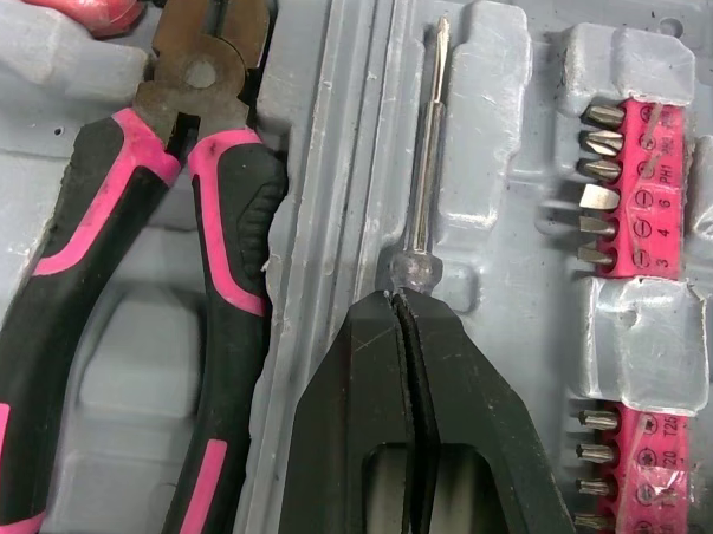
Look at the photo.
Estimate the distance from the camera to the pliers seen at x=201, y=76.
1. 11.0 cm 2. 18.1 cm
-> 1.
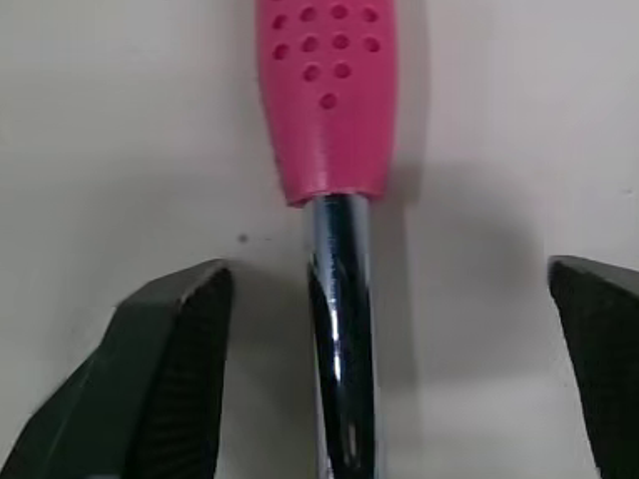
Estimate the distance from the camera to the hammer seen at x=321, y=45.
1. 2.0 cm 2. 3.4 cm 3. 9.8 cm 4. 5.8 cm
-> 3.
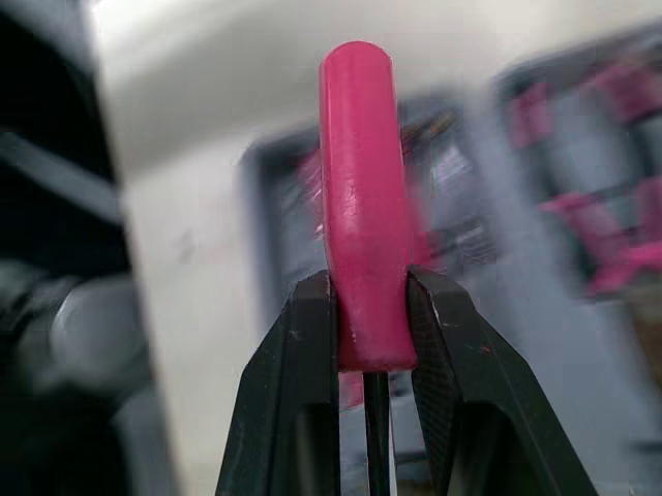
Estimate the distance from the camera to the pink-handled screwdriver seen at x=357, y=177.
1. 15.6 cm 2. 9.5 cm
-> 2.
